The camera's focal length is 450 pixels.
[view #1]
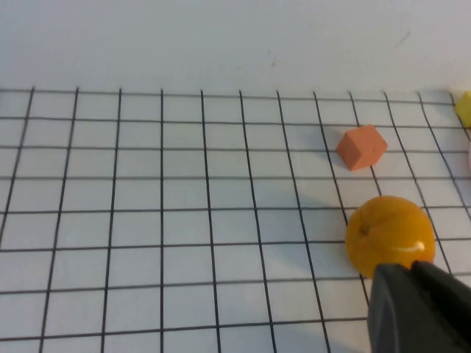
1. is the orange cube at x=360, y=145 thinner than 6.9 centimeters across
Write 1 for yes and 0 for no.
1
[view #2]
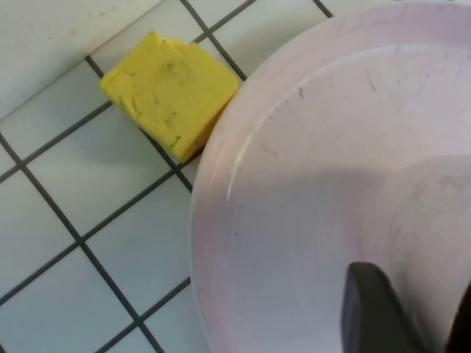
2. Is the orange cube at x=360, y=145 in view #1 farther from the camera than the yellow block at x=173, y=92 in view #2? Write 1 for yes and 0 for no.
1
